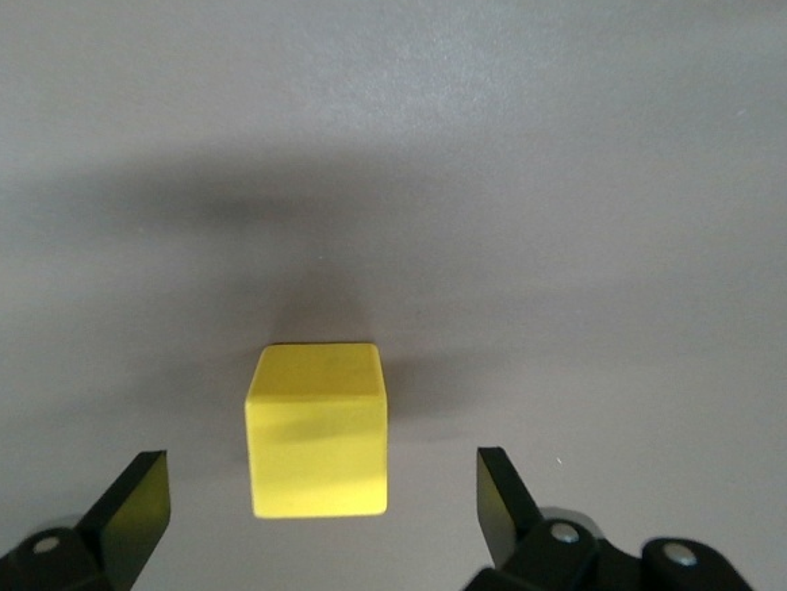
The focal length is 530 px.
shift to point the gripper at the yellow block @ <317, 400> (centimeters; positive means right and up) ... -0.3, 1.2
TCP to the yellow block @ <317, 400> along tool axis (centimeters) ... 1.8
